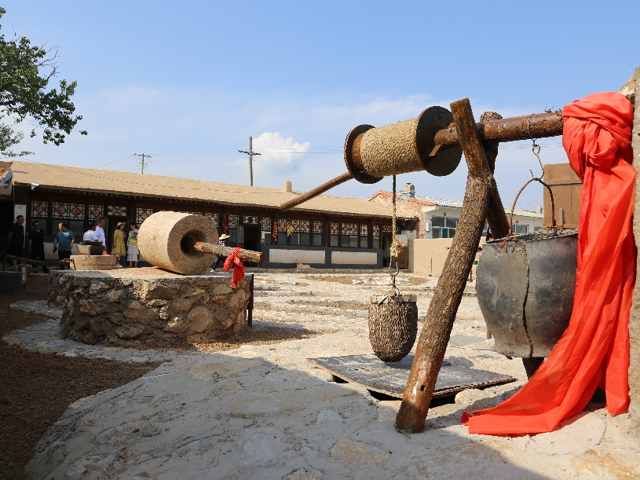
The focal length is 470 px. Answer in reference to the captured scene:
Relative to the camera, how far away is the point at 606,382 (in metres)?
2.21

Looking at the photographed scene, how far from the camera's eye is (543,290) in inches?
92.2

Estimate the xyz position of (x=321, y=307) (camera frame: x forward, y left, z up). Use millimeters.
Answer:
(9367, -30, -1353)

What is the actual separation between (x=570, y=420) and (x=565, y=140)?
1.37m

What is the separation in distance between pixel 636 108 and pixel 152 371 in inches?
157

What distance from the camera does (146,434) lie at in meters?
2.78

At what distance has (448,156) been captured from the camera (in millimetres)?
2841

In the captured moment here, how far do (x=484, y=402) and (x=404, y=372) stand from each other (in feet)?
2.28

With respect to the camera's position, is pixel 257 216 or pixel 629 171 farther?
pixel 257 216

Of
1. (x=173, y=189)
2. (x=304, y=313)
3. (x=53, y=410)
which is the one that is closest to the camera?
(x=53, y=410)

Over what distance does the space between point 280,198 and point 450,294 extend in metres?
19.2

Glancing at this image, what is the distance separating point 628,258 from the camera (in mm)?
2192

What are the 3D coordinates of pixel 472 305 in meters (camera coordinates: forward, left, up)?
(10.55, -3.44, -1.47)

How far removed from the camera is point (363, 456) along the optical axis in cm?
225

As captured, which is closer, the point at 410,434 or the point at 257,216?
the point at 410,434

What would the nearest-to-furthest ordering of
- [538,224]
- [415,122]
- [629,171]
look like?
[629,171] → [415,122] → [538,224]

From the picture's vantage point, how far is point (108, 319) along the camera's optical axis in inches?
214

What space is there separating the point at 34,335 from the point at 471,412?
5.57 meters

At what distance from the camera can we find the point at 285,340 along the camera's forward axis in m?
5.90

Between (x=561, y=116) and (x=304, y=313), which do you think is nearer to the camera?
(x=561, y=116)

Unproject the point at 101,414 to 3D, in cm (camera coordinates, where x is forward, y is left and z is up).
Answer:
(318, 149, -119)

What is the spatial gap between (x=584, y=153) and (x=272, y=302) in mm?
8037

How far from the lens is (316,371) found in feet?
12.4
